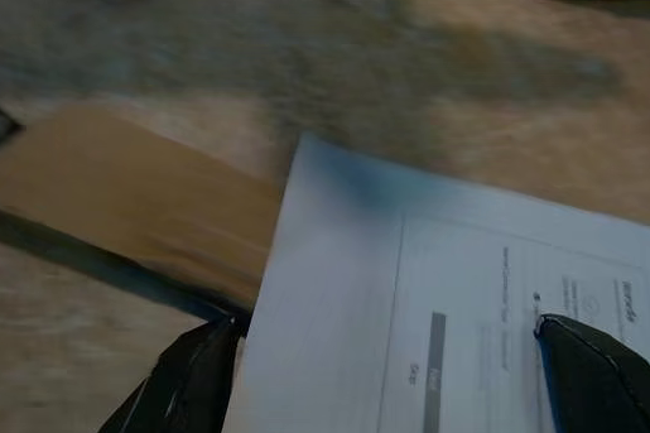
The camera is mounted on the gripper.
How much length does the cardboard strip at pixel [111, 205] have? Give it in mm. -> around 66 millimetres
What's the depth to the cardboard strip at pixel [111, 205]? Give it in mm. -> Looks like 114 millimetres.
